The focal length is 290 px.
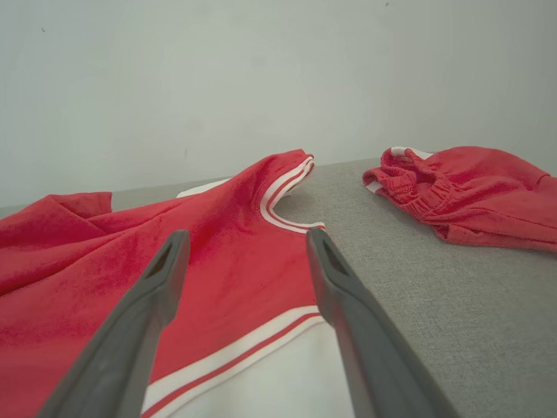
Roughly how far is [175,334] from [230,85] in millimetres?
477

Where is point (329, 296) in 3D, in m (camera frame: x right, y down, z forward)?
(0.015, 0.025, 0.085)

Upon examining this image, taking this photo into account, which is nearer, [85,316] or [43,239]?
[85,316]

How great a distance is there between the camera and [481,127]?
61.2cm

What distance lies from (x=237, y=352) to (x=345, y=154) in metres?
0.516

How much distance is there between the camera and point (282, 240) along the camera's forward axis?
0.853ft

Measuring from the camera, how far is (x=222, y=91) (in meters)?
0.548

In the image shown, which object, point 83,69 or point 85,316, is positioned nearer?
point 85,316

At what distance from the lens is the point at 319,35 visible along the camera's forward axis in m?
0.523

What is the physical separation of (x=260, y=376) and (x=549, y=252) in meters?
0.249

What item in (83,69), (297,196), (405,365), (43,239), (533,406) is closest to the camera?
(405,365)

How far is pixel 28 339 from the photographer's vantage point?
0.186 metres

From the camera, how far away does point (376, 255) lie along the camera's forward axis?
0.246m

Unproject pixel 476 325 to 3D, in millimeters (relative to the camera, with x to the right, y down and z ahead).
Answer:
(126, 74, 186)

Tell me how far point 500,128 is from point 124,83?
28.83 inches

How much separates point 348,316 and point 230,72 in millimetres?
546

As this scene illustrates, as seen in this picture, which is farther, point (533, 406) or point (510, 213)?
point (510, 213)

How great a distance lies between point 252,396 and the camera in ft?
0.485

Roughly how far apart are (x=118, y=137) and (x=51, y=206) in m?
0.358

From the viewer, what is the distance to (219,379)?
155mm

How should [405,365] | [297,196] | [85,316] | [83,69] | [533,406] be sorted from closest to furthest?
1. [405,365]
2. [533,406]
3. [85,316]
4. [297,196]
5. [83,69]

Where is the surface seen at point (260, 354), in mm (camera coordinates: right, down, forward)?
(-10, 86, 166)

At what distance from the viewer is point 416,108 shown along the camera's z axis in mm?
589
